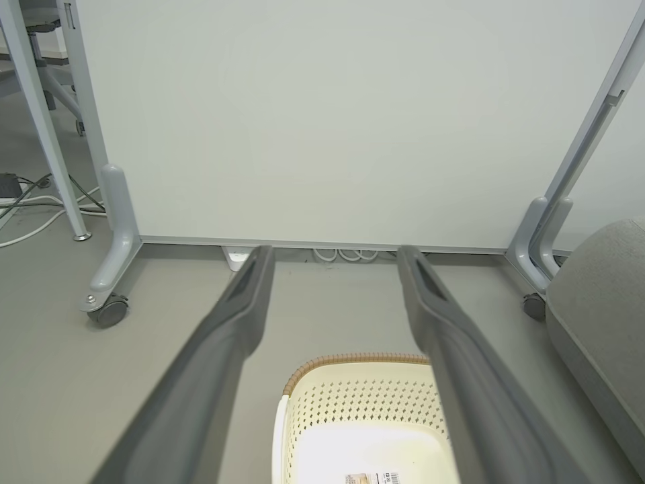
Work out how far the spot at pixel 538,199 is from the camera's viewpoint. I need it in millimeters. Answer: 766 mm
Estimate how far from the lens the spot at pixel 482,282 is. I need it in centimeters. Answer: 86.2 cm
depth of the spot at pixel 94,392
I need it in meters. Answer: 0.543 m
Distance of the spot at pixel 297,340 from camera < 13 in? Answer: No
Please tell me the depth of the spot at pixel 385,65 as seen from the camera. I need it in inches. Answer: 22.4 in
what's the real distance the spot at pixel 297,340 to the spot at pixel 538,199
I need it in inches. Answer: 26.0 in
